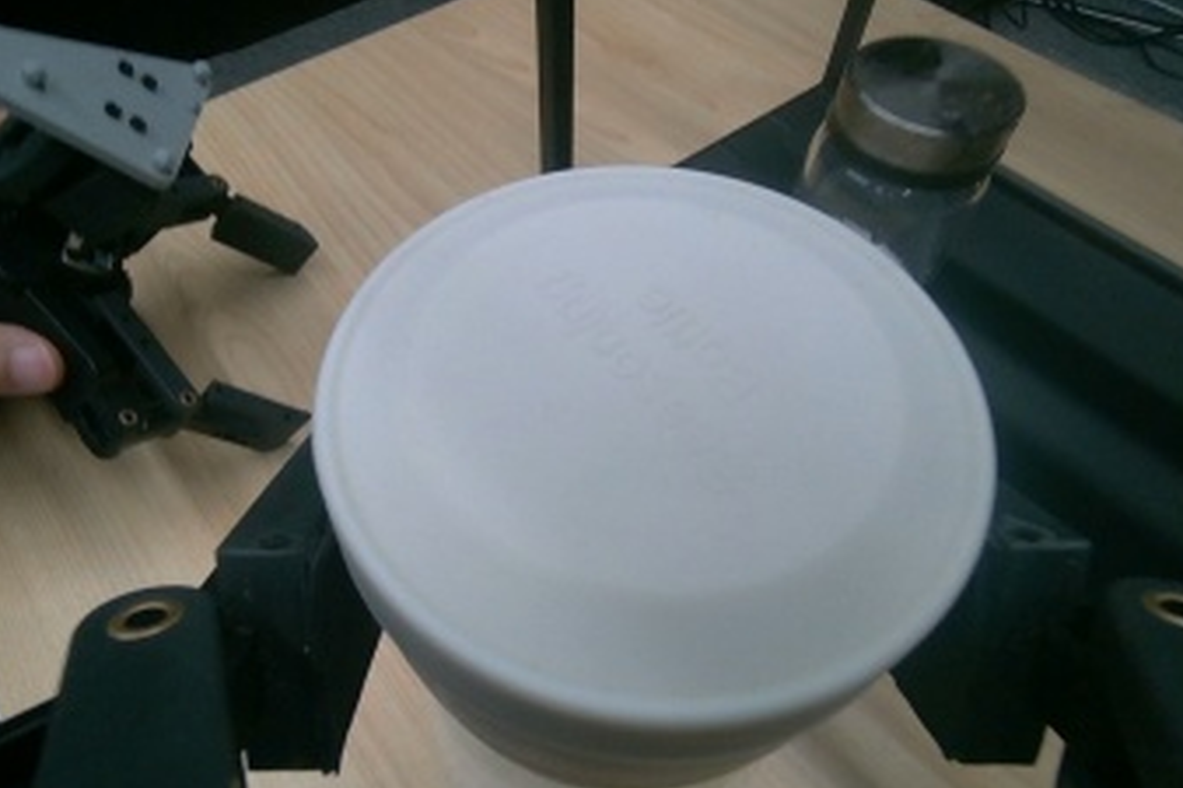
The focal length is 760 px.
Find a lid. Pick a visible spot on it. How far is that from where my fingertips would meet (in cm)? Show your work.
Where the fingertips would meet: pixel (601, 466), depth: about 11.2 cm
Lid: pixel (932, 99), depth: about 21.9 cm
Forward = object depth - fingertip depth = 21.9 - 11.2 = 10.7 cm
Right of the fingertips: about 10.5 cm
Down from the fingertips: about -9.8 cm
Total distance = sqrt(forward^2 + right^2 + down^2) = sqrt(10.7^2 + 10.5^2 + (-9.8)^2) = 17.9 cm
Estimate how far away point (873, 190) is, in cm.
23.2
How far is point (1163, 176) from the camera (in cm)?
37.2
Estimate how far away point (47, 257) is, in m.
0.23
